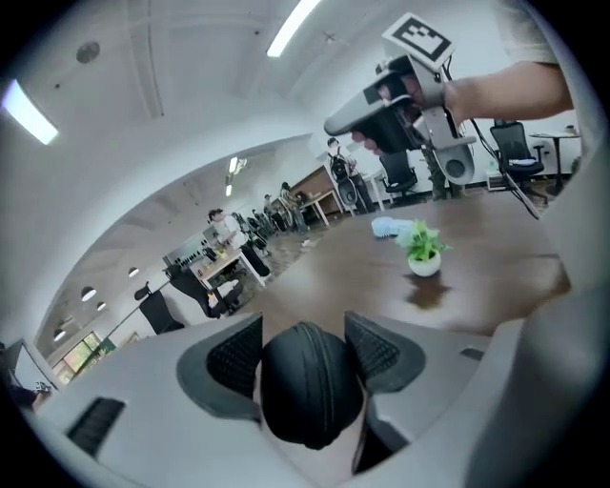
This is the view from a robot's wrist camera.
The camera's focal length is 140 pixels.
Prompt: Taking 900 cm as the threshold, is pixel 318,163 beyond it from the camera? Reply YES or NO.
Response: NO

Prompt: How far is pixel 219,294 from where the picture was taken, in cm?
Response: 142.3 cm, roughly.

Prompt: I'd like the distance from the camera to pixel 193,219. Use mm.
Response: Somewhere near 4597 mm.

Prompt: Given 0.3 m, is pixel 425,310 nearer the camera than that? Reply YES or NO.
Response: YES

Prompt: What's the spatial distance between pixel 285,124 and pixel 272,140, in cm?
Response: 55.8 cm or so.

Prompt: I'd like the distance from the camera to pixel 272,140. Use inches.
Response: Roughly 90.1 in from the viewpoint.

